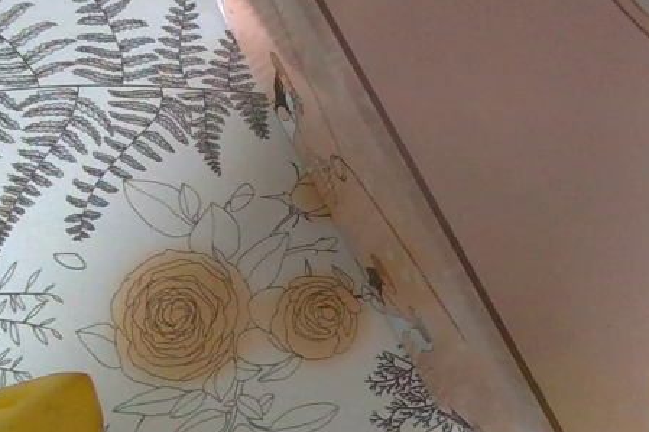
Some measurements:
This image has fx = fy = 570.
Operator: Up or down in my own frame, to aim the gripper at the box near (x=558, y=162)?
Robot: Up.
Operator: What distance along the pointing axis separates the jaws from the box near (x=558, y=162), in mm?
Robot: About 31 mm.
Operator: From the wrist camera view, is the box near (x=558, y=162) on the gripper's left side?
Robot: No.
